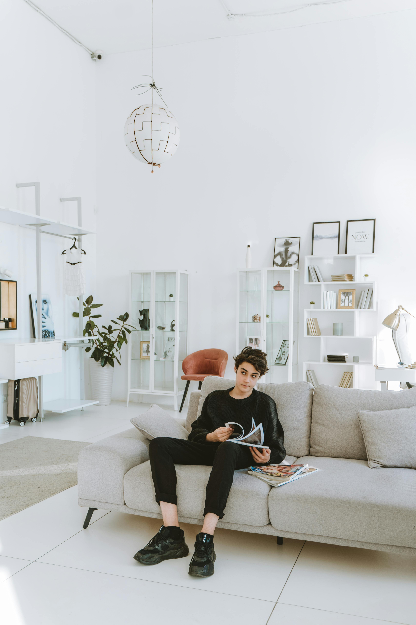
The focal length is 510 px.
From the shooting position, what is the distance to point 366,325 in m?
5.68

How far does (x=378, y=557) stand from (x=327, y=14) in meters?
5.60

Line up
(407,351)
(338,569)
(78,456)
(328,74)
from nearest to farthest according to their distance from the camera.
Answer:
1. (338,569)
2. (78,456)
3. (407,351)
4. (328,74)

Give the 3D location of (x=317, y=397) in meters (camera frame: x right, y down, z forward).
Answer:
(0.66, 0.51, 3.05)

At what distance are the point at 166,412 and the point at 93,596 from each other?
1285mm

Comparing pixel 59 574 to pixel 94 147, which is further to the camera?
pixel 94 147

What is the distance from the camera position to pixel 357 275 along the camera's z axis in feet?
18.3

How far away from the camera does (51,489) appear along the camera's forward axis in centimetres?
346

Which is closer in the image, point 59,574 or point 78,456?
point 59,574

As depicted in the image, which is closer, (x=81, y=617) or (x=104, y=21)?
(x=81, y=617)

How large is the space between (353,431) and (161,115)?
94.8 inches

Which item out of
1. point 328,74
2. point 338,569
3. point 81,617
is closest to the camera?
point 81,617

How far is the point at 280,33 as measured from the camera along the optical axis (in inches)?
239

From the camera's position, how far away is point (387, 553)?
253 centimetres

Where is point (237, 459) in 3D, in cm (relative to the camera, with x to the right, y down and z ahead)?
(15, 73, 254)

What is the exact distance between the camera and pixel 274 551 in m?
2.54

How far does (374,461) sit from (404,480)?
0.24 metres

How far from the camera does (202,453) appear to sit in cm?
270

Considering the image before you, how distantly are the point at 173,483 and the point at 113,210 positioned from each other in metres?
5.00

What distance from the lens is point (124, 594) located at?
7.01 feet

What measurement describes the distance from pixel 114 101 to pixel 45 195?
5.93 ft

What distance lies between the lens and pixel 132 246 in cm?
678

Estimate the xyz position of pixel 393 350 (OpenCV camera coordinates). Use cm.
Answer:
(201, 41, 551)
